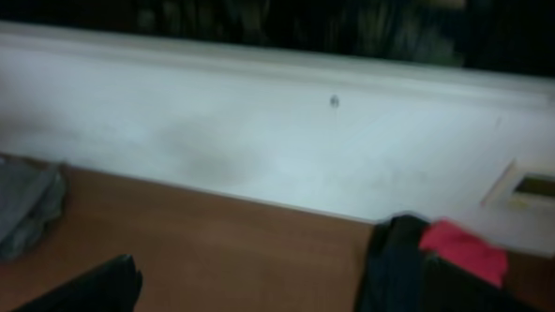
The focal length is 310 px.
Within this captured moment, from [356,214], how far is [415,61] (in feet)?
1.240

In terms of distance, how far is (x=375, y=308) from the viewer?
57.7 centimetres

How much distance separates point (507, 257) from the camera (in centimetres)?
71.0

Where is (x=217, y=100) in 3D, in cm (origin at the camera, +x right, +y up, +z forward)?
(-12.0, 11.1, 61.2)

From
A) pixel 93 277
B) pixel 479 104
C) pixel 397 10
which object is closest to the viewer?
pixel 93 277

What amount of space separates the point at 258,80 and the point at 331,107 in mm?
144

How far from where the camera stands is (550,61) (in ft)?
1.744

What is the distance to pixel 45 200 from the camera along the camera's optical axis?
0.751 m

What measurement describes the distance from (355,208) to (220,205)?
13.53 inches

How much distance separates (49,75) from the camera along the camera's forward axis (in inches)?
26.27

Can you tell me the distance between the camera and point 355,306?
2.016 feet

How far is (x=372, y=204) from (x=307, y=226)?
16.5 centimetres

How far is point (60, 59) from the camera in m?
0.629

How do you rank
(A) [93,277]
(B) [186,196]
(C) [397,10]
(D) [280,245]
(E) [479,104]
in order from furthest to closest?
(B) [186,196] → (D) [280,245] → (C) [397,10] → (E) [479,104] → (A) [93,277]

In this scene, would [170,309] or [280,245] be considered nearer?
[170,309]

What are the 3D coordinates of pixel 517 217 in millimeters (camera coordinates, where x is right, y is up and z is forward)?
(519, -134, 647)

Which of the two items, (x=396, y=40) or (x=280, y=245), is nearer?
(x=396, y=40)

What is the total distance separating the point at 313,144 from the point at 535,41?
1.386 feet

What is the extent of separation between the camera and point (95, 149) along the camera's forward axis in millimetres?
813

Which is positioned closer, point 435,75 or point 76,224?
point 435,75

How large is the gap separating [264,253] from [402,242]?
31.1 centimetres

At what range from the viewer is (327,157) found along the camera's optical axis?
0.650m

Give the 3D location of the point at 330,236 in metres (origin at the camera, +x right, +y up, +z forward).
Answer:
(0.128, -0.195, 0.734)
